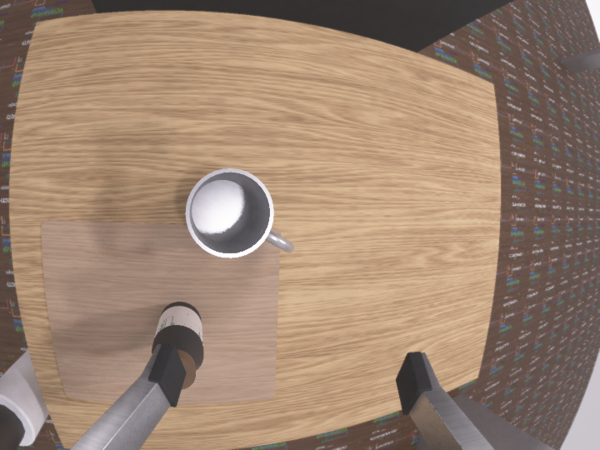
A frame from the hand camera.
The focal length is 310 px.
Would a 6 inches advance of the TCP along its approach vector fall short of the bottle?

no

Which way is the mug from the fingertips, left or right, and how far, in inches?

left: 2.7 inches

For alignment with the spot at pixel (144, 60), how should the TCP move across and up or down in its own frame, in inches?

left: 6.6 inches and up: 5.4 inches

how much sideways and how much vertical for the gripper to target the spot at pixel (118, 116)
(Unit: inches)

left: 7.4 inches and up: 3.2 inches

